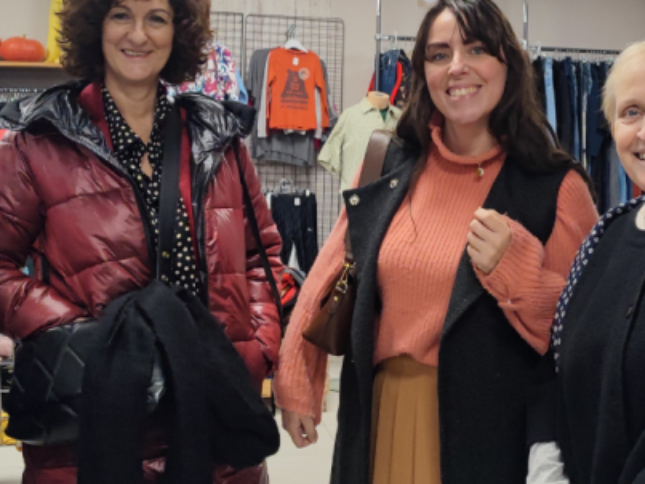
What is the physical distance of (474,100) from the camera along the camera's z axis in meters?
1.71

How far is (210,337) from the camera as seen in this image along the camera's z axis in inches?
67.0

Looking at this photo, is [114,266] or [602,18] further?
[602,18]

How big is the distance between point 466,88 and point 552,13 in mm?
5469

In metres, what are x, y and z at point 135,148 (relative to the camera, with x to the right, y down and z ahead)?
(-0.33, -0.17, 1.80)

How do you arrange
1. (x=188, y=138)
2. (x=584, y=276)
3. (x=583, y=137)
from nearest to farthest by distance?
(x=584, y=276) < (x=188, y=138) < (x=583, y=137)

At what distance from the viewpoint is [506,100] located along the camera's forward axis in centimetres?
174

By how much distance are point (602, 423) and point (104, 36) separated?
1114 millimetres

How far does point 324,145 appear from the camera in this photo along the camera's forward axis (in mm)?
6125

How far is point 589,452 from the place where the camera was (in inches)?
55.4

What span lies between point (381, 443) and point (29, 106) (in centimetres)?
85

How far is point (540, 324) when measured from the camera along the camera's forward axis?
1609mm

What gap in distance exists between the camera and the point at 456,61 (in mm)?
1703

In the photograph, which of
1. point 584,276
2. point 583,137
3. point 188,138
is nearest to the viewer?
point 584,276

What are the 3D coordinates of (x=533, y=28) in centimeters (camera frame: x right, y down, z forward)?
(150, -152, 682)

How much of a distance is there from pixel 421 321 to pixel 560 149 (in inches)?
16.2

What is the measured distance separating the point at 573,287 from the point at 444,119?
49cm

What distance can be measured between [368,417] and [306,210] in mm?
4236

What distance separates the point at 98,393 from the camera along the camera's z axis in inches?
64.4

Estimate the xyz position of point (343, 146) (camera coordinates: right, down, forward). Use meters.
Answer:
(0.13, -0.58, 5.96)

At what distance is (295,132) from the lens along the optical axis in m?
6.17

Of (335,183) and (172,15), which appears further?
(335,183)
